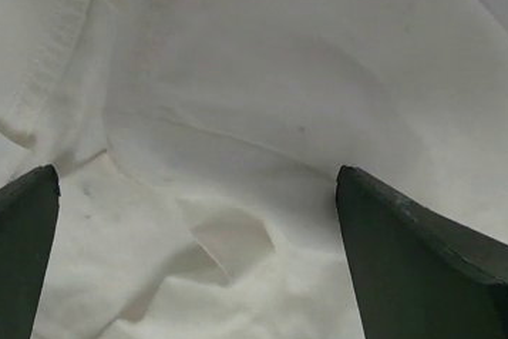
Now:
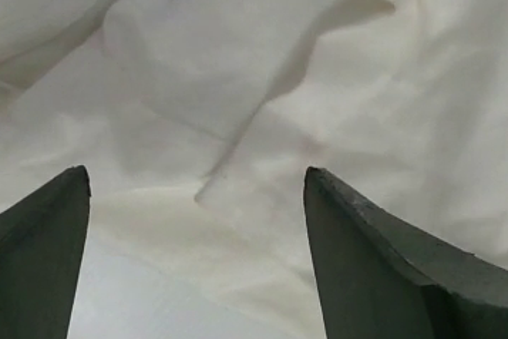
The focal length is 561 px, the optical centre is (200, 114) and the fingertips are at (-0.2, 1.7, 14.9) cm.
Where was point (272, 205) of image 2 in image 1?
out of view
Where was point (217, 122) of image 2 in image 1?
[64, 332]
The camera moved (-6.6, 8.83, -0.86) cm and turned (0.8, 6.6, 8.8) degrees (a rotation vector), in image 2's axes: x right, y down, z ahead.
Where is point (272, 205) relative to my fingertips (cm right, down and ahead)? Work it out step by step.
Match in image 1: out of view, so can't triangulate
Depth by eye ≈ 21.8 cm
Right of the camera = (x - centre x) · depth / focal length = (272 - 200) · 21.8 / 561 = 2.8 cm
Down from the camera = (y - centre y) · depth / focal length = (205 - 114) · 21.8 / 561 = 3.5 cm
From the fingertips = (right, down, depth) - fingertips = (2.8, 3.5, 21.8) - (-0.2, 1.7, 14.9) = (3.0, 1.8, 6.9) cm
Would the fingertips close on that exact spot? no
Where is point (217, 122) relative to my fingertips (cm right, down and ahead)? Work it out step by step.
Match in image 1: (64, 332)
Lens distortion: small
Corrected for the turn = (64, 332) rotated by (-0.8, -6.6, -8.8) degrees = (30, 372)
Disparity in y = 372 - 122 = 250 px
Pixels from centre = 372 - 114 = 258 px
Depth = (focal length · move down - pixels from centre · move ahead) / disparity = (561 · 8.83 - 258 · (-0.86)) / 250 = (4953.63 - (-221.88)) / 250 = 5175.51 / 250 = 20.7 cm
Right of the camera = (x - centre x) · depth / focal length = (217 - 200) · 20.7 / 561 = 0.6 cm
Down from the camera = (y - centre y) · depth / focal length = (122 - 114) · 20.7 / 561 = 0.3 cm
From the fingertips = (right, down, depth) - fingertips = (0.6, 0.3, 20.7) - (-0.2, 1.7, 14.9) = (0.8, -1.4, 5.8) cm
Would the fingertips close on that exact spot? no
